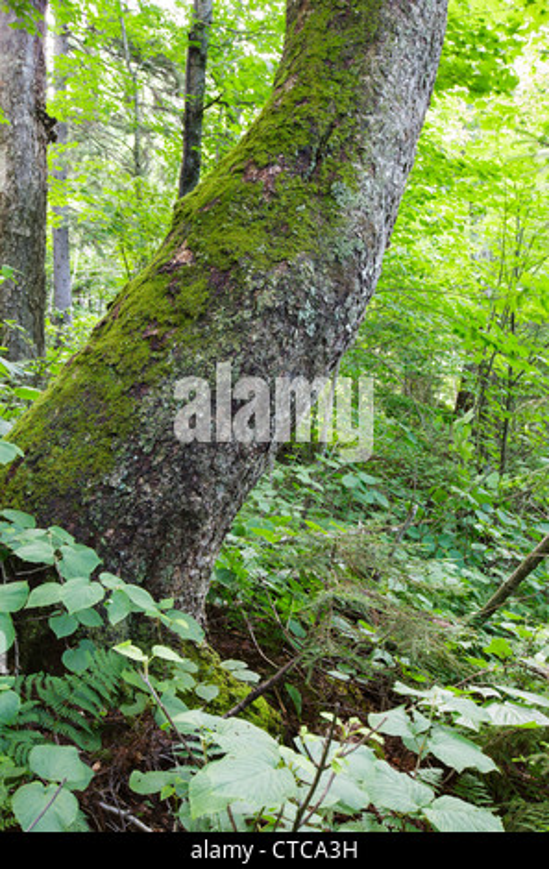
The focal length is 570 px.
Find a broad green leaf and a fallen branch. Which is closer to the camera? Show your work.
Broad green leaf: at (239, 784), depth ≈ 87.7 cm
Fallen branch: at (263, 686), depth ≈ 131.7 cm
Comparison: 87.7 < 131.7
Closer to the camera: broad green leaf
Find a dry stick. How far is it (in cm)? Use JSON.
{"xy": [317, 775], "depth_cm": 91.4}
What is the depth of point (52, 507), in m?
1.433
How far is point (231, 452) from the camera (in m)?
1.523
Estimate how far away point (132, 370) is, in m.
1.520
